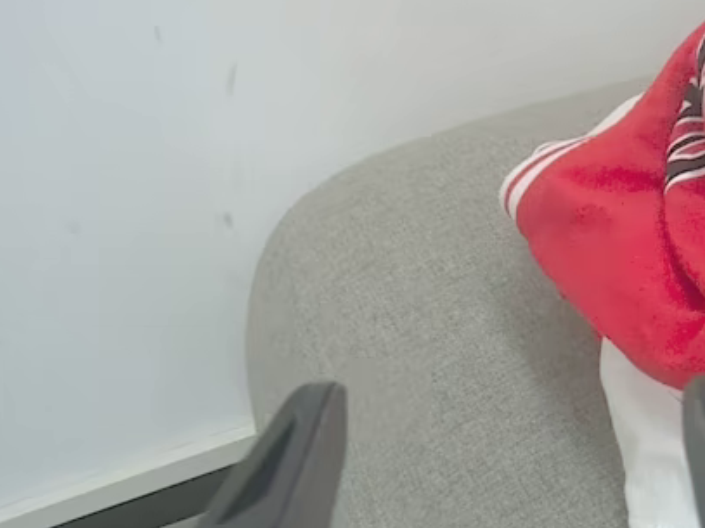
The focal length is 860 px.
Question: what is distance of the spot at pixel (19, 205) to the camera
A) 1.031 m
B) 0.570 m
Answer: B

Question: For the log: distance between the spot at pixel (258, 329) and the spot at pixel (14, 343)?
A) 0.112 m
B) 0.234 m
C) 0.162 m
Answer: B

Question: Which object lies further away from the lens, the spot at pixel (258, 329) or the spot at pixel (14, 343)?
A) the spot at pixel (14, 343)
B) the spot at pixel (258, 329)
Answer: A

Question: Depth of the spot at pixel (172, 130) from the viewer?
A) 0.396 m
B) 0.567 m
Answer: B

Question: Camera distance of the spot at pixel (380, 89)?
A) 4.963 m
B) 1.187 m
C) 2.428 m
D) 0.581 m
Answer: D

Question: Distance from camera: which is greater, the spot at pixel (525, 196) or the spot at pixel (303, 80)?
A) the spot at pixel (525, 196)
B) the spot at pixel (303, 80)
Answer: B

